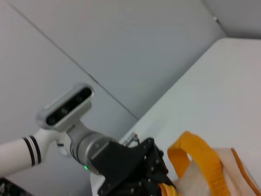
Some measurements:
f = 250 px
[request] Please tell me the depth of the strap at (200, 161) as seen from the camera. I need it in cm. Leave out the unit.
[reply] 20.0
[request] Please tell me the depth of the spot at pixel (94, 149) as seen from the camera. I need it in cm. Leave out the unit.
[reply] 32.3
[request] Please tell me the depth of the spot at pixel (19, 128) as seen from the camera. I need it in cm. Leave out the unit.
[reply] 77.6
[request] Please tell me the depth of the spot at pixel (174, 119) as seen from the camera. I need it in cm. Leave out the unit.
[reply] 66.3
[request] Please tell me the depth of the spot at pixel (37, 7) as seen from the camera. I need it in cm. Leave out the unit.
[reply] 69.0
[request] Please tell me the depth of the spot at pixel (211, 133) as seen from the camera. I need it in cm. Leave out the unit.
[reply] 53.0
